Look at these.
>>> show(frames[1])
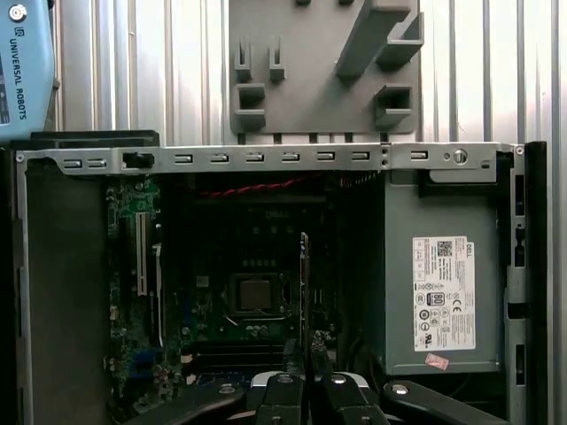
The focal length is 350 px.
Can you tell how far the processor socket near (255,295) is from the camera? 37.1 cm
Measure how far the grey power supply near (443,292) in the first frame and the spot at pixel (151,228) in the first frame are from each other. 27.7 cm
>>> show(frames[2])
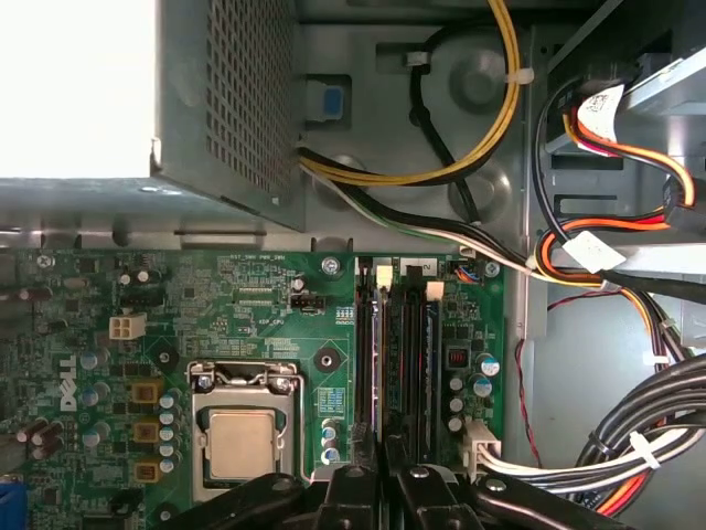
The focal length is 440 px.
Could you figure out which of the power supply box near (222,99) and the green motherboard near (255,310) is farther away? the green motherboard
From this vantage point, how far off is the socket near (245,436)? 19.6 cm
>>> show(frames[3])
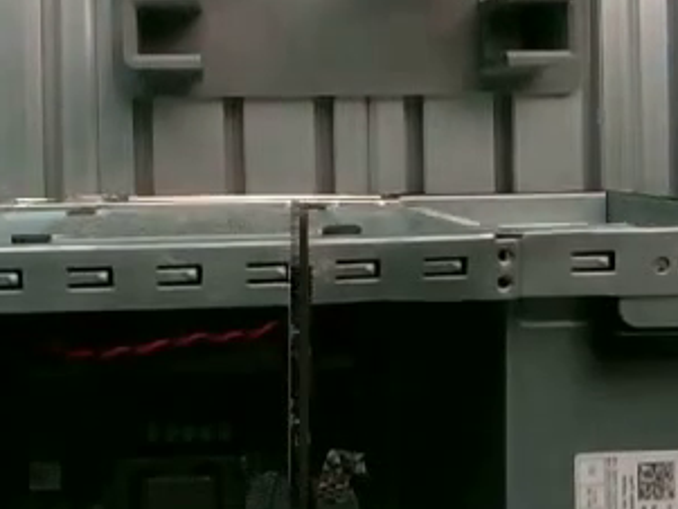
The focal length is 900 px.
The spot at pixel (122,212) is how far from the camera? 32.8 cm
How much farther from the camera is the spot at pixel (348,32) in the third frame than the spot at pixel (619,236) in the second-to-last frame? 24.3 cm
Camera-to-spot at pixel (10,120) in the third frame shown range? 36.9 cm
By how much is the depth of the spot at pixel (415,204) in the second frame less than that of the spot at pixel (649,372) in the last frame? 5.0 cm
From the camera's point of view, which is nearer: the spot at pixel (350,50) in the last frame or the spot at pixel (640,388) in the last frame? the spot at pixel (640,388) in the last frame
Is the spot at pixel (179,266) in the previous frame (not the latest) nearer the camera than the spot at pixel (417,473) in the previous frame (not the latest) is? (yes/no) no
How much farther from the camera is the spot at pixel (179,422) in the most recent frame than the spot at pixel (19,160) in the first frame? 16.0 cm
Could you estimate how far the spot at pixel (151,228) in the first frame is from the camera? 36.2 cm
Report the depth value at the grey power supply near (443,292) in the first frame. 23.7 cm
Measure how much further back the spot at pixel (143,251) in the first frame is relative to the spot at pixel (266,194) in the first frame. 13.1 cm
